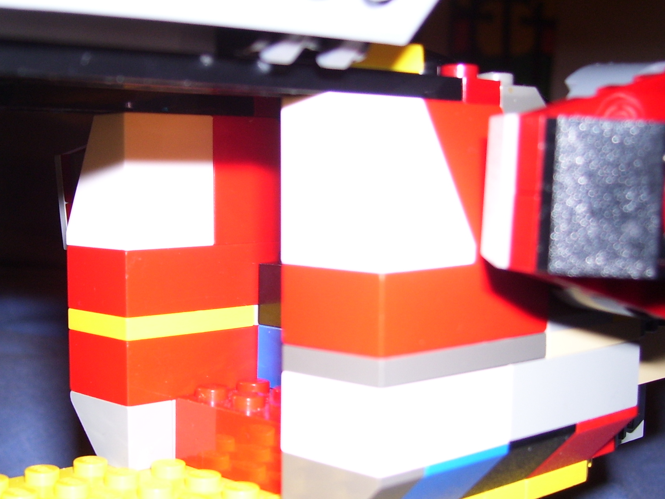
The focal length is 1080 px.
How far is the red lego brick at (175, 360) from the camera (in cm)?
17.0
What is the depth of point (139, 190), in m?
0.156
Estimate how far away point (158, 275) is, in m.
0.166
